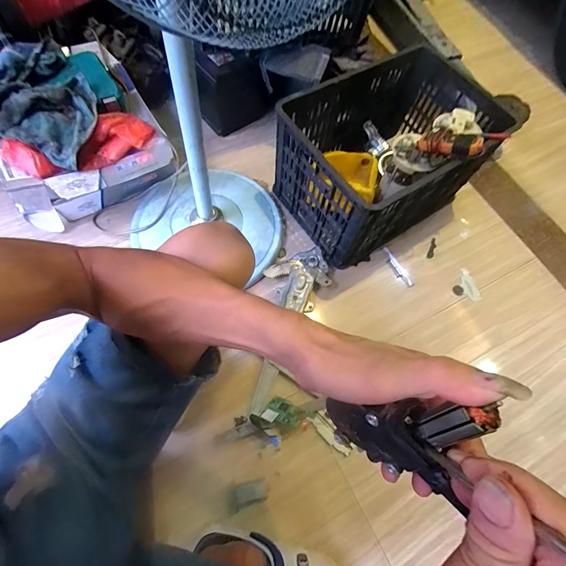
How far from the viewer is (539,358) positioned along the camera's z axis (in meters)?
0.81

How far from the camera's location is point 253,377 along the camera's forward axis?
0.73 metres

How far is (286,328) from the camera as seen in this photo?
0.24 metres

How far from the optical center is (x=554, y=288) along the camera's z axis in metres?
0.89

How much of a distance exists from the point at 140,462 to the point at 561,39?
177.7 centimetres

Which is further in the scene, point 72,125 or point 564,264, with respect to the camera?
point 564,264

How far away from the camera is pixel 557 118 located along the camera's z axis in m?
1.15

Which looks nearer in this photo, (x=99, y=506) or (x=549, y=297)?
(x=99, y=506)

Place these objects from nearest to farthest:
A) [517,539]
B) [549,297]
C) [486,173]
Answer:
[517,539] < [549,297] < [486,173]

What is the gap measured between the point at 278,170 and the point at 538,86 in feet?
3.74

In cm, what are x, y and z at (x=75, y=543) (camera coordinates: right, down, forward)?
(-20.8, 26.0, 32.5)

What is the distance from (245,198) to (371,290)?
0.42 m

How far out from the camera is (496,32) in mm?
1327

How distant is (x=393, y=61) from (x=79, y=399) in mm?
948

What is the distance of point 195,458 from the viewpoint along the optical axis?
0.66 meters

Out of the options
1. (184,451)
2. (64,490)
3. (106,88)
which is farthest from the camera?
(106,88)

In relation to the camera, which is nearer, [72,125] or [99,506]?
[99,506]

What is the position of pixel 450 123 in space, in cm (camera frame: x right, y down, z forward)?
(38.0, -36.1, 73.7)

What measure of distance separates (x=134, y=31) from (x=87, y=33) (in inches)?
4.64

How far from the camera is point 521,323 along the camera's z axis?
33.19 inches

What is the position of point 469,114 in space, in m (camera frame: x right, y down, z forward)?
(0.436, -0.393, 0.759)

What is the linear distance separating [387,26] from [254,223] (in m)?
1.25

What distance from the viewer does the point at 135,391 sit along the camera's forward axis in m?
0.36
